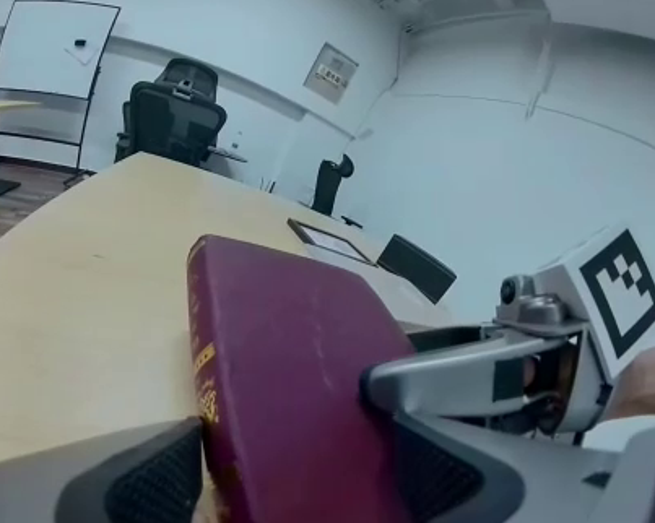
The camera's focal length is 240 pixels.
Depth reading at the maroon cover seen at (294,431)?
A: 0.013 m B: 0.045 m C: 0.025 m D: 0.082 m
D
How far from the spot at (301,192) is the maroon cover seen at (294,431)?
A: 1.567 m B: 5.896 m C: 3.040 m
C
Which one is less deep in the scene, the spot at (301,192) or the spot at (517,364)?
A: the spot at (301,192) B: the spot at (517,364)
B
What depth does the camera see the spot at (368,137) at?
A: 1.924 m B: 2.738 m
B
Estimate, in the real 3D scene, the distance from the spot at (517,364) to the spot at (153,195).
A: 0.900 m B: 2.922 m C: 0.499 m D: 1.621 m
C
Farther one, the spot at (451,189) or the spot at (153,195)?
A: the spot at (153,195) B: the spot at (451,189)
B
